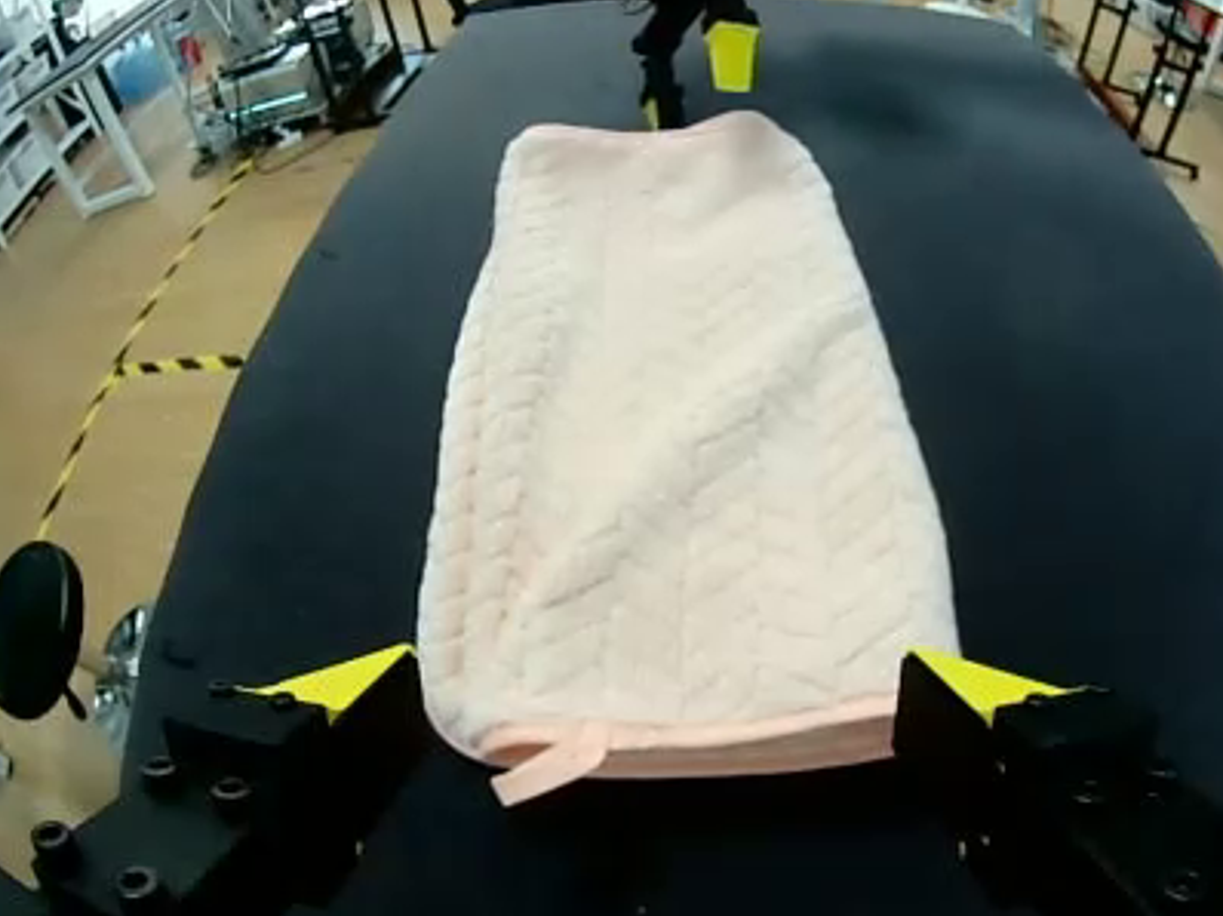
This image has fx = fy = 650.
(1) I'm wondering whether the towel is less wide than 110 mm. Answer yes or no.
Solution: no
